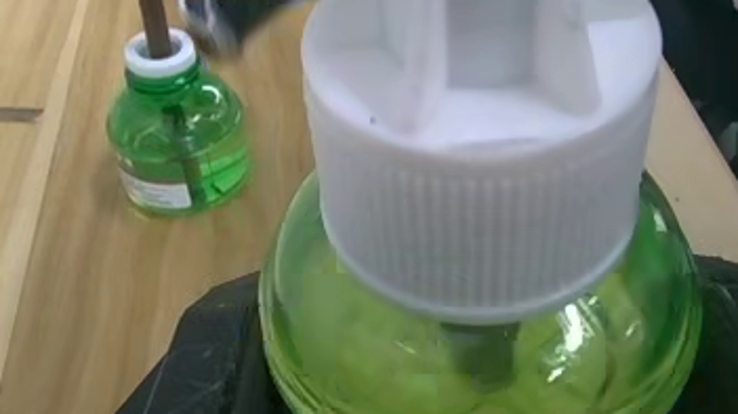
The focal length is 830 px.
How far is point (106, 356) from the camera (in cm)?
22.9
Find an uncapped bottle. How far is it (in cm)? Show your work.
Pixel: (175, 122)
Edge pixels: (164, 9), (185, 212)
Size in the image = sqrt((185 - 164)^2 + (212 - 9)^2) = 204 px
Actual size: about 6.4 cm
Distance from the camera = focal length * actual size / size in the image = 830 * 6.4 / 204 = 26.0 cm
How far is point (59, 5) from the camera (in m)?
0.361
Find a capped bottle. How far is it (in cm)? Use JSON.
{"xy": [476, 368], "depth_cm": 6.8}
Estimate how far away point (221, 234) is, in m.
0.264
